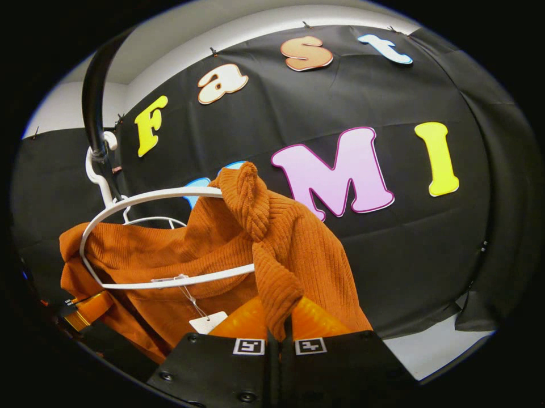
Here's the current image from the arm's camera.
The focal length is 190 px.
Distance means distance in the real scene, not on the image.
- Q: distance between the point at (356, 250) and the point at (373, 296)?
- about 29.3cm
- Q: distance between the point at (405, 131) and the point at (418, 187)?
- about 22.9cm
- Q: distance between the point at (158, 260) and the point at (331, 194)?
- about 52.3cm
